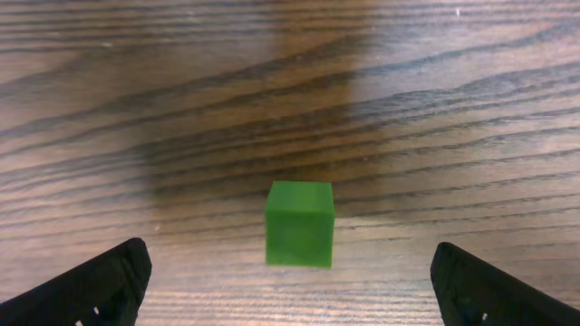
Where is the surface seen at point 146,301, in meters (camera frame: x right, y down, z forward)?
(-0.078, 0.074, 0.162)

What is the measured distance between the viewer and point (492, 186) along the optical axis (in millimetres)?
127

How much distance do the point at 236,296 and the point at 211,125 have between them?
0.300ft

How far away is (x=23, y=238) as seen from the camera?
15.4 cm

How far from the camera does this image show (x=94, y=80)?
0.123 m

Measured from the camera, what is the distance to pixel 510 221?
5.17 inches

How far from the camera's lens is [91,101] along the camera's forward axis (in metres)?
0.127

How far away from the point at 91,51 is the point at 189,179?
2.58 inches

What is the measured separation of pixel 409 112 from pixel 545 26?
0.053 meters

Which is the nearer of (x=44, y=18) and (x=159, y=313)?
(x=44, y=18)

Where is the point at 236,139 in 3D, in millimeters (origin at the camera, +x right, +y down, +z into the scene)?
(-22, -12, 128)

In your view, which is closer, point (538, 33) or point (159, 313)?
point (538, 33)

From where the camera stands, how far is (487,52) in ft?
0.359

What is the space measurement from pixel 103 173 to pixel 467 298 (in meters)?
0.150

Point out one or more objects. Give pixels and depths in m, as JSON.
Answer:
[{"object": "green cube", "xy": [299, 223], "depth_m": 0.107}, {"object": "table", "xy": [453, 109], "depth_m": 0.117}]

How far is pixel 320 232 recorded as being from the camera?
4.24 inches

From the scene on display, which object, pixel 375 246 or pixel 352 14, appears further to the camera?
pixel 375 246

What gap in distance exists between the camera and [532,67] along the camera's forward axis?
0.110m
